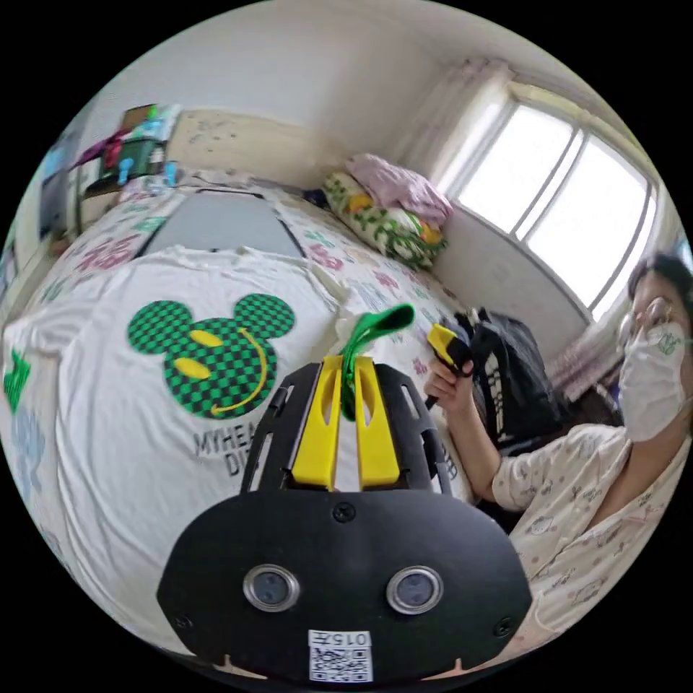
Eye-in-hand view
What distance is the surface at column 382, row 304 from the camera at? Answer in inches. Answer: It's roughly 31.8 in from the lens.
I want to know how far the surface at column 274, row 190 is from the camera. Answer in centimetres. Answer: Somewhere near 157.5 cm.
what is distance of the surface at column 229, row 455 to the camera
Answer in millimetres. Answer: Close to 244 mm.
